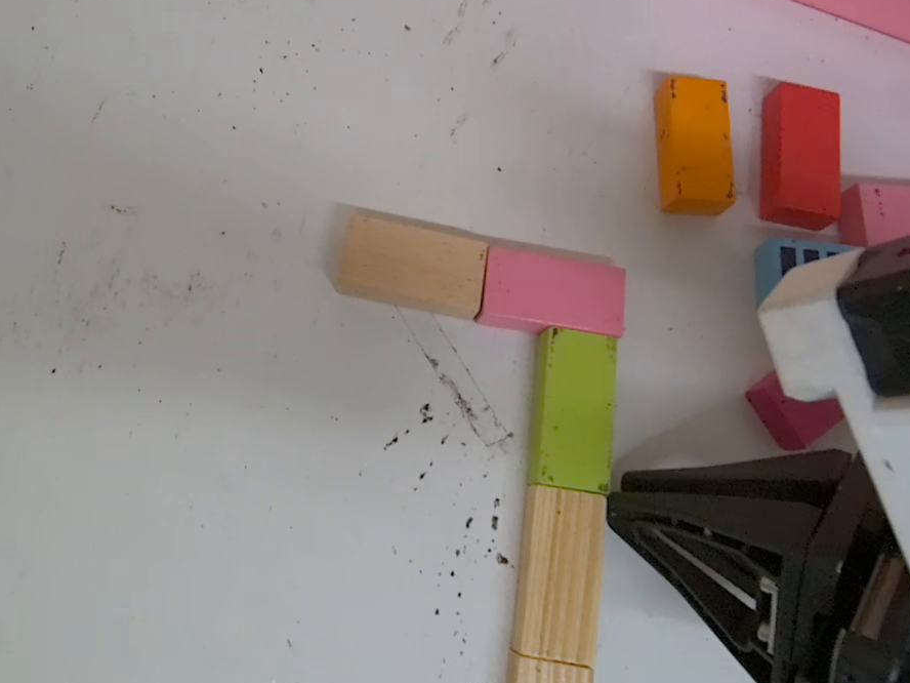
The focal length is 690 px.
The real-world width of the plain wood block at pixel (408, 266) is close to 33 mm.
The span of the lime green block at pixel (572, 356) from edge to edge is 31 mm.
Seen from the camera, the lime green block at pixel (572, 356) lies at a depth of 277 mm.
At full length, the lime green block at pixel (572, 356) measures close to 59 mm.
At full length, the plain wood block at pixel (408, 266) measures close to 59 mm.
